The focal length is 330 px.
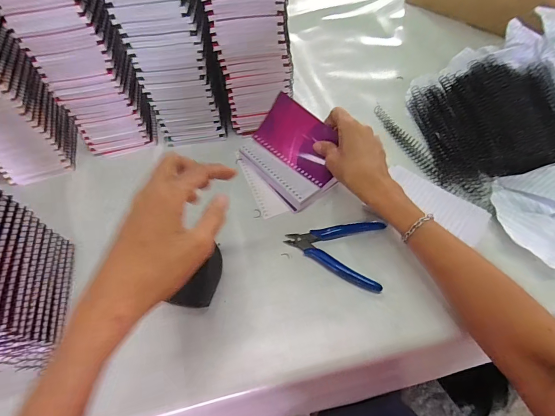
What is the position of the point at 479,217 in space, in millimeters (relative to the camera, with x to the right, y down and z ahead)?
(251, 12, 415)

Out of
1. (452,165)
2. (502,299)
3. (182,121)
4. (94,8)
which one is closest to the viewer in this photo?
(502,299)

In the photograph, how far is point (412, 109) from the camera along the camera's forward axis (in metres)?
0.525

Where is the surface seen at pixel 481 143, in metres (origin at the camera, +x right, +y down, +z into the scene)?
(0.266, -0.084, 0.434)

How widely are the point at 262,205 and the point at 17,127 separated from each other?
12.96 inches

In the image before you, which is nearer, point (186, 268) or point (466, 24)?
point (186, 268)

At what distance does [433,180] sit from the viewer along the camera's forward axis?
17.82 inches

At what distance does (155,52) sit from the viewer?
0.406 meters

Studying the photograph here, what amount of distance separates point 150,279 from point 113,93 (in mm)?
323

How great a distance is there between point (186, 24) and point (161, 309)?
0.325 meters

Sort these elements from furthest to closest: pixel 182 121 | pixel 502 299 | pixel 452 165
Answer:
pixel 182 121
pixel 452 165
pixel 502 299

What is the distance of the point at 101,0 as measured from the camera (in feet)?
1.169

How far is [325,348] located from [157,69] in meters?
0.389

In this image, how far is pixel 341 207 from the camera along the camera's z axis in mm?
443

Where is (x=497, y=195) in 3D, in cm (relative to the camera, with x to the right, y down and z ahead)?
(28.1, -1.6, 42.6)

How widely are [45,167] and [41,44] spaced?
0.176 metres

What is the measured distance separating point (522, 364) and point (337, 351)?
6.39 inches

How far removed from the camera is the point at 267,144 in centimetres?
47.4

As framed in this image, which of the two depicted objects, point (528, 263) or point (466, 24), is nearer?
point (528, 263)

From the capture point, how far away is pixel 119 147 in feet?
1.686

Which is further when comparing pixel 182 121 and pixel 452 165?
pixel 182 121

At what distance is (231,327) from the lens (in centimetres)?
37.1

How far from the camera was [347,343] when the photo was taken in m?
0.351
